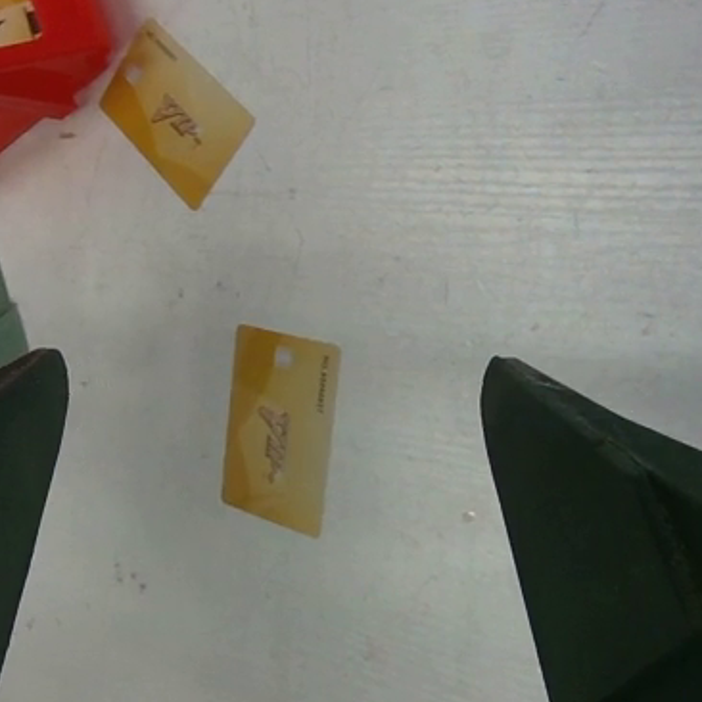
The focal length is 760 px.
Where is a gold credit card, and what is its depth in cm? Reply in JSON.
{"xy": [284, 374], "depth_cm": 33.0}
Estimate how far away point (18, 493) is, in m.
0.12
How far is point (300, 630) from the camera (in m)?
0.33
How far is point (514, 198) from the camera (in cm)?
27.2
